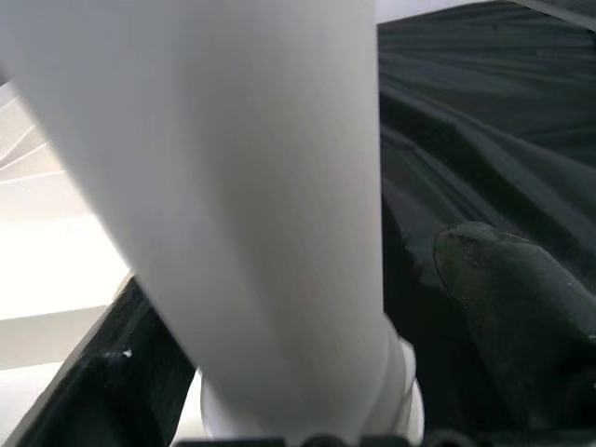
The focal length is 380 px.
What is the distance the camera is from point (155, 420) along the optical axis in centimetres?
6.5

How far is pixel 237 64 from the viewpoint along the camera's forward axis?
4.8cm

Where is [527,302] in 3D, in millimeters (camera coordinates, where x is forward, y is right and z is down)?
(64, 39, 14)

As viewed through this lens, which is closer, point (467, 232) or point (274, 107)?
point (274, 107)

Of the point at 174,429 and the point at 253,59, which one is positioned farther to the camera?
the point at 174,429

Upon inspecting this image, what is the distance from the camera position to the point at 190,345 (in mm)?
63

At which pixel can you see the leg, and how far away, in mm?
(233, 187), 50 mm

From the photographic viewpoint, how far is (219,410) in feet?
0.229

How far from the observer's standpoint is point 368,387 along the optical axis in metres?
0.069

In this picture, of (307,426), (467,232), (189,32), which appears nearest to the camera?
(189,32)

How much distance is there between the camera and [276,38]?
0.156 feet

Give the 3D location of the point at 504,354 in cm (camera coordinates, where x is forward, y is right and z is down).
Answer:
(6.7, 3.7, 2.4)

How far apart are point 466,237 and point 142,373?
0.072 metres

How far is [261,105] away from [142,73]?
0.049 ft

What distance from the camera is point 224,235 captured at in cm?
5.1

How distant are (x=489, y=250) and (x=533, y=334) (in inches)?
0.78

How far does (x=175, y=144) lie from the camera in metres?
0.051

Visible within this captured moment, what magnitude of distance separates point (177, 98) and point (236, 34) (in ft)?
0.035
